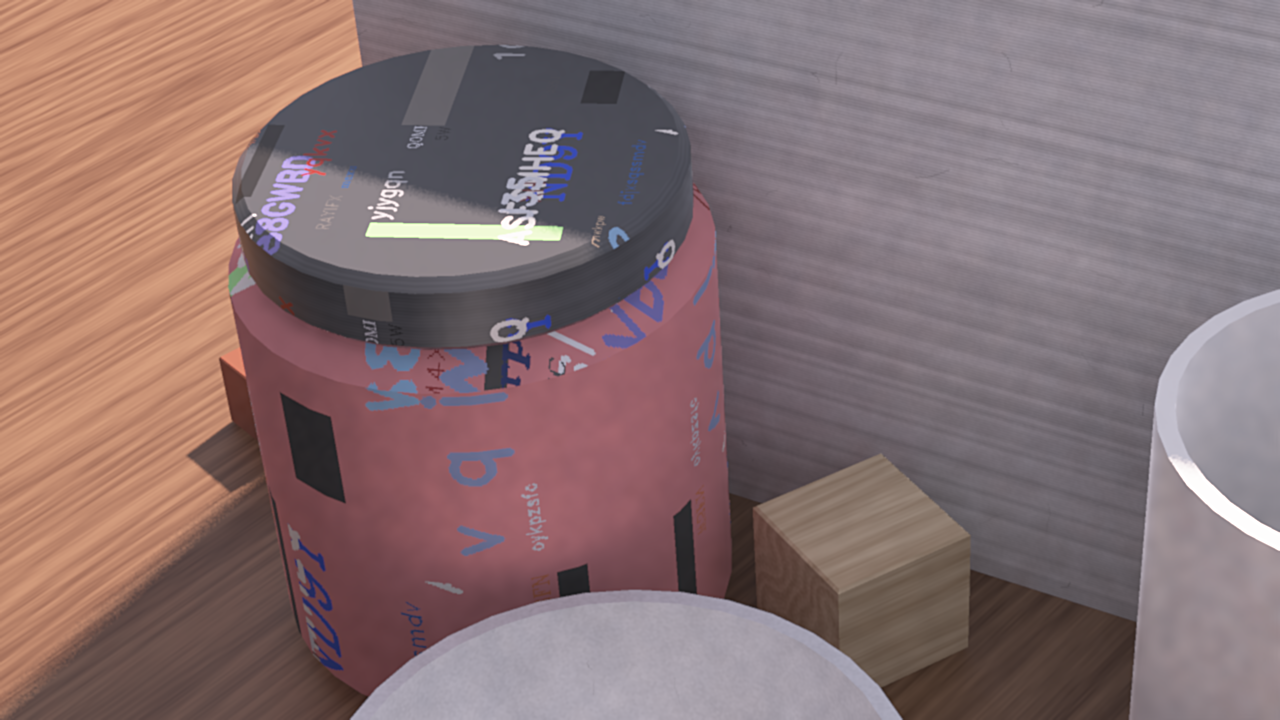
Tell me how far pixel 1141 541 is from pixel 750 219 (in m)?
0.10

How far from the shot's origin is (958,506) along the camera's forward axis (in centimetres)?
47.7

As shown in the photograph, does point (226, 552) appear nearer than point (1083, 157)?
No

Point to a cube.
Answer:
(866, 568)

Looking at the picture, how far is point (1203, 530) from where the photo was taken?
0.35m

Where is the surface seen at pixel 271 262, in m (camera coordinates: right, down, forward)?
(-0.063, -0.017, 0.411)

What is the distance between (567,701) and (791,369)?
8.9 cm

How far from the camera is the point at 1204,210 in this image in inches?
16.14

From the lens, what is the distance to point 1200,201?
16.11 inches

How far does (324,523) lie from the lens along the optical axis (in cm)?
43.5

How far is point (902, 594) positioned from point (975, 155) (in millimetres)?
83

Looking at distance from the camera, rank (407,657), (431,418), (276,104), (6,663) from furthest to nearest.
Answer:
(276,104) → (6,663) → (407,657) → (431,418)

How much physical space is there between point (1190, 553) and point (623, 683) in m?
0.11

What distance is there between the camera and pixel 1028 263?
43.5 cm

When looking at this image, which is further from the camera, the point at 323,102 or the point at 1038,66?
the point at 323,102

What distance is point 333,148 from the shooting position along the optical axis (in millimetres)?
432

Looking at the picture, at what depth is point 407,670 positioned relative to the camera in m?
0.41

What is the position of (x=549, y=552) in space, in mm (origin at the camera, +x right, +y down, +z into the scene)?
(-16, 34, 428)
